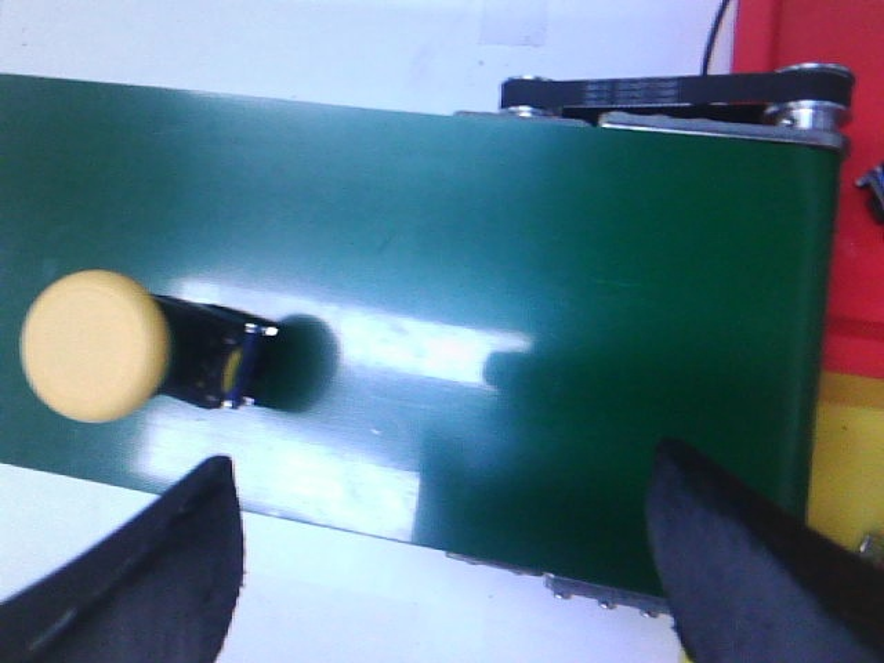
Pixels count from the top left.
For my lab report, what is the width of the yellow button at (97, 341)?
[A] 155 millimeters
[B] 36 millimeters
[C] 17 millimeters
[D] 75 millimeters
[B] 36 millimeters
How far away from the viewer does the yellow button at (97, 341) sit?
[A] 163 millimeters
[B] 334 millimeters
[A] 163 millimeters
